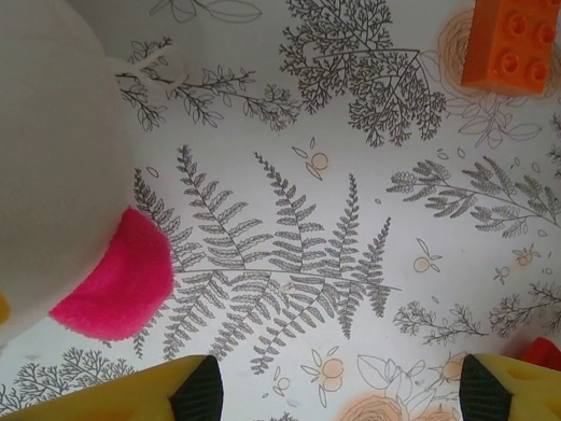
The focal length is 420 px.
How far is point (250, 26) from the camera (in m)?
0.165
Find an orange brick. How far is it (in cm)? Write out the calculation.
Location: (517, 1)
Opposite edges: (473, 23), (553, 39)
Span in the image = √((553 - 473)² + (39 - 23)²) = 82 px
True span ≈ 3.6 cm
Depth = focal length · true span / span in the image = 420 · 3.6 / 82 = 18.4 cm
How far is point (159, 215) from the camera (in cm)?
16.7
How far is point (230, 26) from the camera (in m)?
0.163
